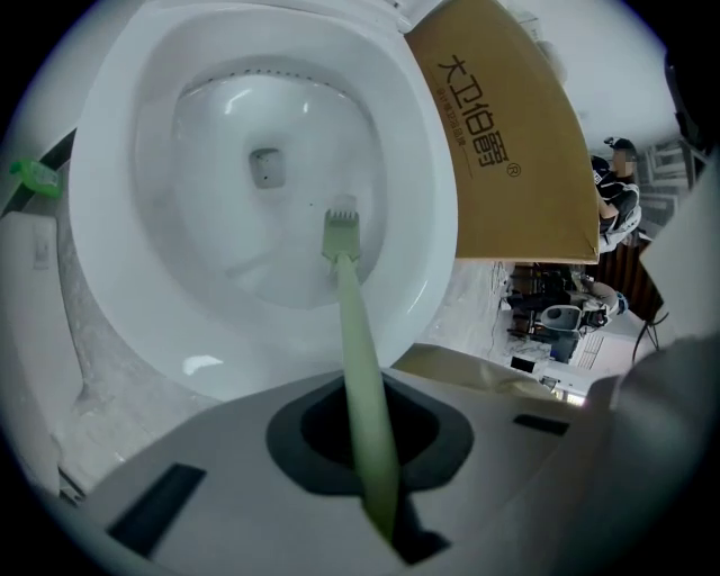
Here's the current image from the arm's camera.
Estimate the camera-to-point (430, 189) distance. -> 17.1 cm
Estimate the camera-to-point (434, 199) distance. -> 17.1 cm
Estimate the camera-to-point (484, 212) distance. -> 37.7 cm
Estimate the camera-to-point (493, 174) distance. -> 31.1 cm
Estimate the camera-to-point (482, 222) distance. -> 39.6 cm
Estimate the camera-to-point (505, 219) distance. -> 34.2 cm
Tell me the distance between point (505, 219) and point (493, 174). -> 11.9 cm
